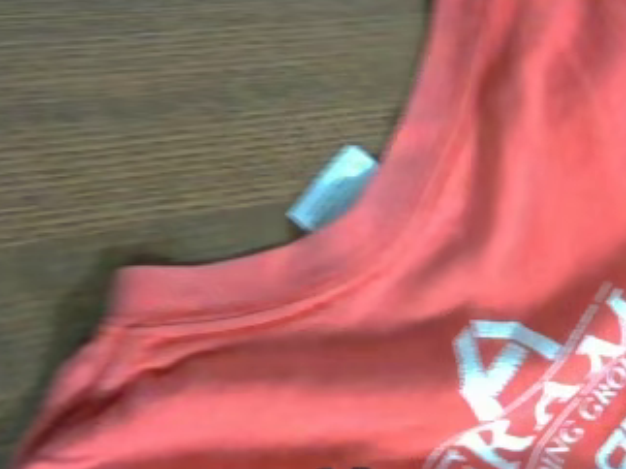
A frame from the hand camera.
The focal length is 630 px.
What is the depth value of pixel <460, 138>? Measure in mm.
227 mm
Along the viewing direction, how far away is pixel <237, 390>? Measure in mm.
204 mm
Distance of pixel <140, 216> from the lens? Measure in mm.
208 mm
